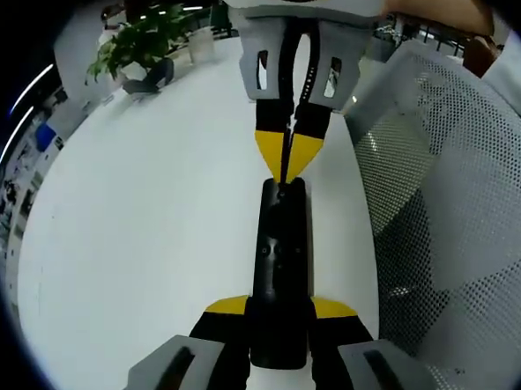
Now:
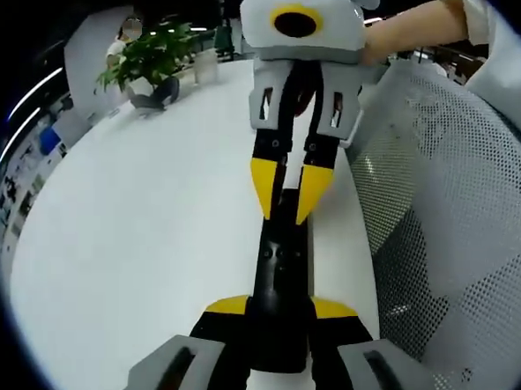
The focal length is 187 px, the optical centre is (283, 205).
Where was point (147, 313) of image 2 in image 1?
[150, 311]
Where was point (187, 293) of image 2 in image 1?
[187, 291]
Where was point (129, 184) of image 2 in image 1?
[125, 176]
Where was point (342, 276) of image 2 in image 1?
[343, 273]
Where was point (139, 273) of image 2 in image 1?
[140, 271]
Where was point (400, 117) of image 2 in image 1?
[410, 100]
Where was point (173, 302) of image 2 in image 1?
[174, 300]
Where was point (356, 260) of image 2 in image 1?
[358, 255]
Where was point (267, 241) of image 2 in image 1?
[265, 236]
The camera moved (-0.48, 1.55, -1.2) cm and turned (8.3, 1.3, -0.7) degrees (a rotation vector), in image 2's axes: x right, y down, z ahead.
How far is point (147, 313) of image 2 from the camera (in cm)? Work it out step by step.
Match in image 1: (150, 311)
Lens distortion: too large to triangulate
Depth by eye ≈ 11.1 cm
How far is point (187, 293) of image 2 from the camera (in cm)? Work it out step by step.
Match in image 1: (187, 291)
Lens distortion: too large to triangulate
Depth by eye ≈ 12.9 cm
